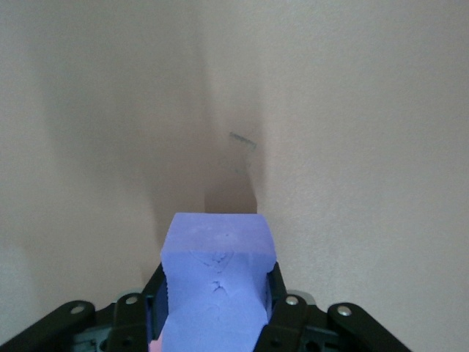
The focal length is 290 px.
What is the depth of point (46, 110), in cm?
19.2
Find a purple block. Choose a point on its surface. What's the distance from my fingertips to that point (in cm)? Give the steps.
Where the fingertips would meet: at (219, 286), depth: about 16.4 cm
Purple block: at (218, 258), depth: about 13.7 cm
Forward = object depth - fingertip depth = 13.7 - 16.4 = -2.7 cm
Right of the fingertips: about 0.2 cm
Down from the fingertips: about -2.4 cm
Total distance = sqrt(forward^2 + right^2 + down^2) = sqrt((-2.7)^2 + 0.2^2 + (-2.4)^2) = 3.6 cm
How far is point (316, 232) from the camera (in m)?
0.207
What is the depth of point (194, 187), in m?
0.202
